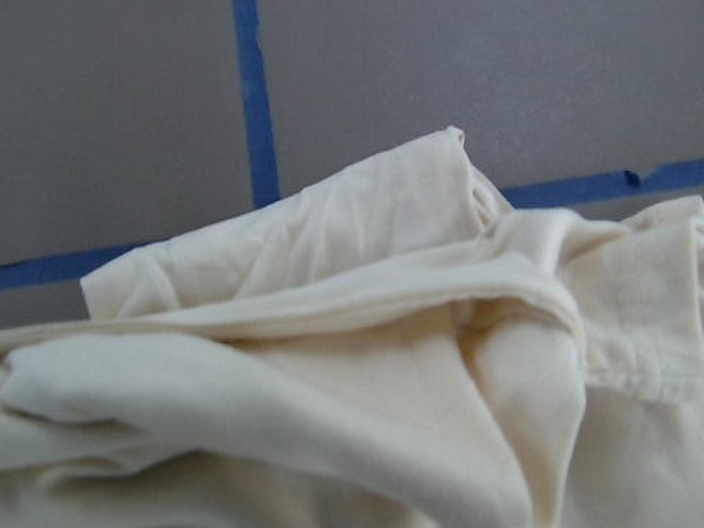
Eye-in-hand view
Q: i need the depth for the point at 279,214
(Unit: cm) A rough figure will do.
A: 22
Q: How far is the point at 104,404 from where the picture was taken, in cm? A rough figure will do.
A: 16
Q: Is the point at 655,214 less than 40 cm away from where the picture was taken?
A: yes
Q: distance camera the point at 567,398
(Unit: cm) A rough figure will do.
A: 16
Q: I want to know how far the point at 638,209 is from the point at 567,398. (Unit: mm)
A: 94
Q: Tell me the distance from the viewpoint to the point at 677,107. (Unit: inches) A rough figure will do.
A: 10
